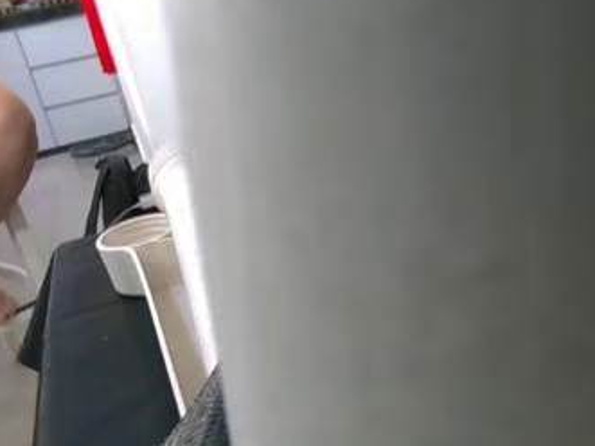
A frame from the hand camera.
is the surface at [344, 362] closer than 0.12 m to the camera Yes.
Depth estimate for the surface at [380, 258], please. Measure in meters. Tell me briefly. Close to 0.049 m.
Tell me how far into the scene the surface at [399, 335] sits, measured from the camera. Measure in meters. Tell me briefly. The depth is 0.051 m.
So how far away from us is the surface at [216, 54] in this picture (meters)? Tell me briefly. Close to 0.052 m.
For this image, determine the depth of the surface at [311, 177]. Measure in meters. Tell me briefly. 0.050 m or so.
